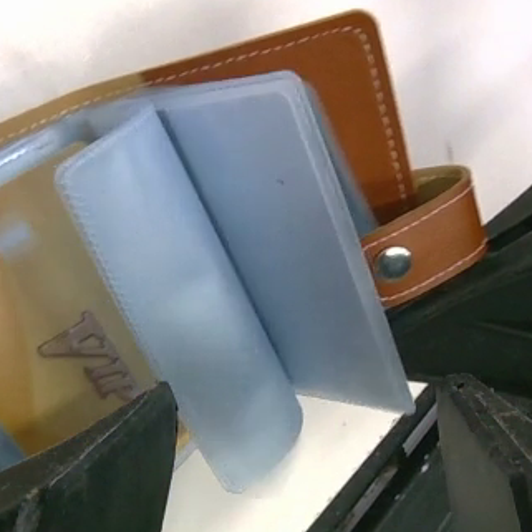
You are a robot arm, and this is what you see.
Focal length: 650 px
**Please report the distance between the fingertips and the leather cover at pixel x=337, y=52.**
7.5 centimetres

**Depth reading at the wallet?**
13.9 centimetres

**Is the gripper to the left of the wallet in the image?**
no

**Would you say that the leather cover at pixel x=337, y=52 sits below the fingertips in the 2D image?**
no

